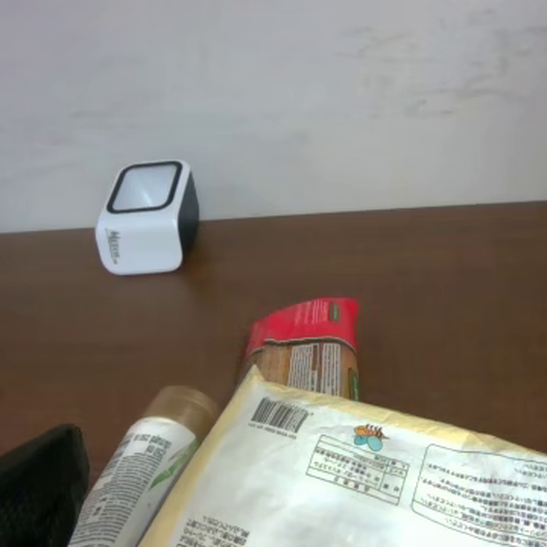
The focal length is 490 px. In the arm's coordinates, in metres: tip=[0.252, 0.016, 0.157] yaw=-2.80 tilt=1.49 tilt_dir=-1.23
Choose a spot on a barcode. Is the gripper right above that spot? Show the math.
Barcode: at (277, 415)
Going straight down, the gripper lands: below the image
Error right in the image ≈ -0.033 m
Error up in the image ≈ 0.107 m
Image right, in the arm's axes = (cos(yaw), sin(yaw)) = (cos(-2.80), sin(-2.80)) = (-0.942, -0.335)
Image up, in the arm's axes = (-sin(yaw), cos(yaw)) = (0.335, -0.942)
Move = error right * image right + error up * image up = -0.033 * (-0.942, -0.335) + 0.107 * (0.335, -0.942) = (0.067, -0.090) m
Goal = tip + move = (0.252, 0.016) + (0.067, -0.090) = (0.319, -0.074) m
Length of the move = sqrt(0.067^2 + (-0.090)^2) = 0.112 m
Lined up (within 0.02 m)? 0.112 >= 0.02, so no
